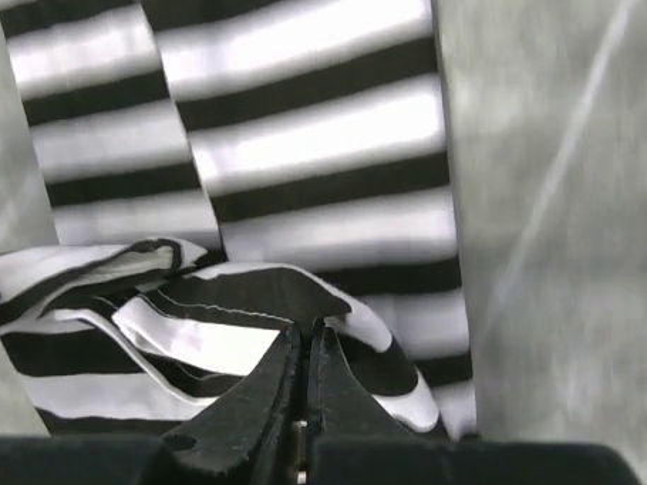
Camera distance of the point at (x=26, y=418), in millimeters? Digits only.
329
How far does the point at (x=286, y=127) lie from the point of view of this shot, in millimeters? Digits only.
220
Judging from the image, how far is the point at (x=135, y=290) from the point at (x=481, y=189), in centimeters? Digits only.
13.6
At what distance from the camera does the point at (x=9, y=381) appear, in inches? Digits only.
12.8
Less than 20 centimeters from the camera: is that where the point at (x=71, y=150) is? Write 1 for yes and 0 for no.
0
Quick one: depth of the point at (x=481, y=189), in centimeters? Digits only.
20.0
